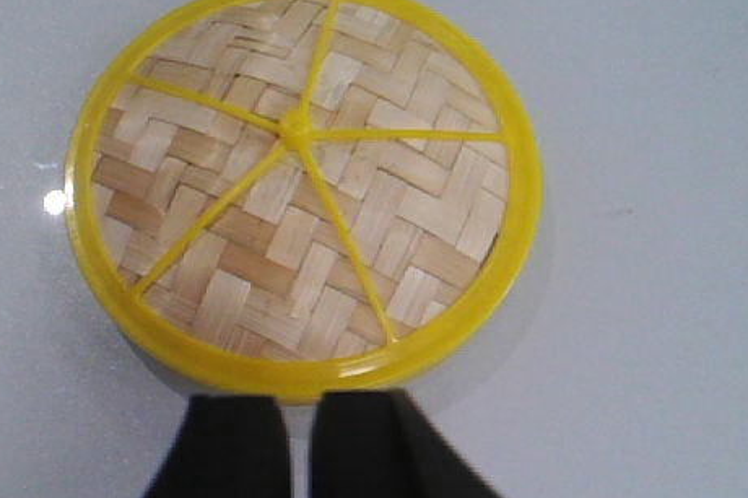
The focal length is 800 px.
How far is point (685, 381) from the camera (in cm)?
34.9
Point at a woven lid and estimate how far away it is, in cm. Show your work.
Pixel: (303, 176)
Endpoints: (70, 230), (532, 143)
Apparent span = sqrt((532 - 70)**2 + (230 - 143)**2) = 470 px
True span ~ 22.0 cm
Depth = focal length * true span / apparent span = 800 * 22.0 / 470 = 37.4 cm
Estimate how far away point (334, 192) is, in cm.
35.4
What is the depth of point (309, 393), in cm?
33.6
